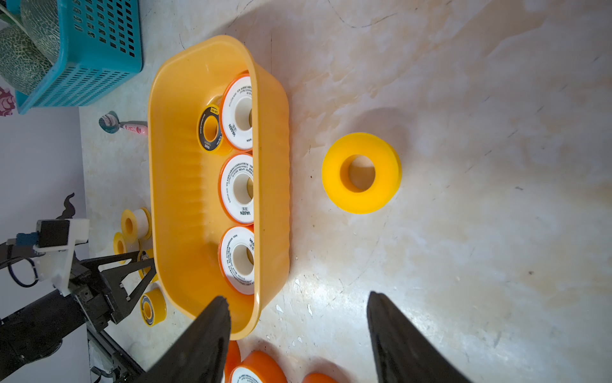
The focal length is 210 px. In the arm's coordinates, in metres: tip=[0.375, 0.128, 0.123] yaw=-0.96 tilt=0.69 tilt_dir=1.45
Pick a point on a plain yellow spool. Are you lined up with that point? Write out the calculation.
Plain yellow spool: pixel (358, 201)
Spot straight below the gripper: (367, 245)
Error right in the picture ≈ 0.000 m
Error up in the picture ≈ 0.038 m
Picture right, in the arm's axes = (cos(yaw), sin(yaw)) = (cos(-0.96), sin(-0.96)) = (0.574, -0.819)
Picture up, in the arm's axes = (-sin(yaw), cos(yaw)) = (0.819, 0.574)
Move = error right × picture right + error up × picture up = 0.000 × (0.574, -0.819) + 0.038 × (0.819, 0.574) = (0.031, 0.022) m
Target = tip + move = (0.375, 0.128) + (0.031, 0.022) = (0.406, 0.150) m
Length of the move = √(0.031² + 0.022²) = 0.038 m
Lined up (within 0.02 m)? 0.038 ≥ 0.02, so no
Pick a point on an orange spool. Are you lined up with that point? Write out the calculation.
Orange spool: pixel (258, 369)
Spot straight below the gripper: (367, 245)
Error right in the picture ≈ -0.114 m
Error up in the picture ≈ -0.142 m
Picture right, in the arm's axes = (cos(yaw), sin(yaw)) = (cos(-0.96), sin(-0.96)) = (0.574, -0.819)
Picture up, in the arm's axes = (-sin(yaw), cos(yaw)) = (0.819, 0.574)
Move = error right × picture right + error up × picture up = -0.114 × (0.574, -0.819) + (-0.142) × (0.819, 0.574) = (-0.182, 0.012) m
Target = tip + move = (0.375, 0.128) + (-0.182, 0.012) = (0.193, 0.140) m
Length of the move = √((-0.182)² + 0.012²) = 0.182 m
Lined up (within 0.02 m)? 0.182 ≥ 0.02, so no
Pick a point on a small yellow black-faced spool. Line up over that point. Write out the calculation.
Small yellow black-faced spool: pixel (213, 142)
Spot straight below the gripper: (367, 245)
Error right in the picture ≈ -0.178 m
Error up in the picture ≈ 0.095 m
Picture right, in the arm's axes = (cos(yaw), sin(yaw)) = (cos(-0.96), sin(-0.96)) = (0.574, -0.819)
Picture up, in the arm's axes = (-sin(yaw), cos(yaw)) = (0.819, 0.574)
Move = error right × picture right + error up × picture up = -0.178 × (0.574, -0.819) + 0.095 × (0.819, 0.574) = (-0.024, 0.200) m
Target = tip + move = (0.375, 0.128) + (-0.024, 0.200) = (0.351, 0.328) m
Length of the move = √((-0.024)² + 0.200²) = 0.201 m
Already lined up (within 0.02 m)? 0.201 ≥ 0.02, so no
